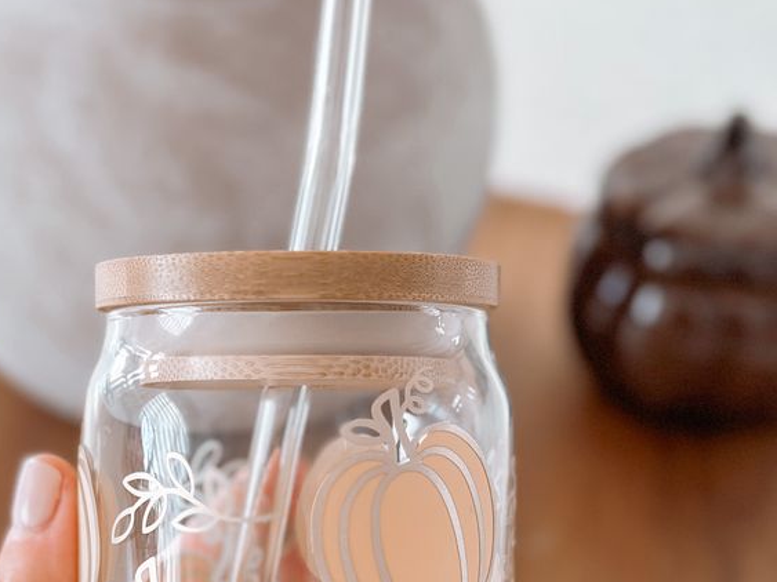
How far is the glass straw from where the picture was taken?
Around 0.39 m.
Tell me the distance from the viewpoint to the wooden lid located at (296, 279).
0.34 m or so.
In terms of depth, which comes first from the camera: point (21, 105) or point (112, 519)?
Going with point (112, 519).
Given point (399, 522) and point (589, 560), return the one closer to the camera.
Point (399, 522) is nearer the lens.
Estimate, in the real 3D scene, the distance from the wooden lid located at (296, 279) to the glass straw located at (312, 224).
I get 0.05 m.
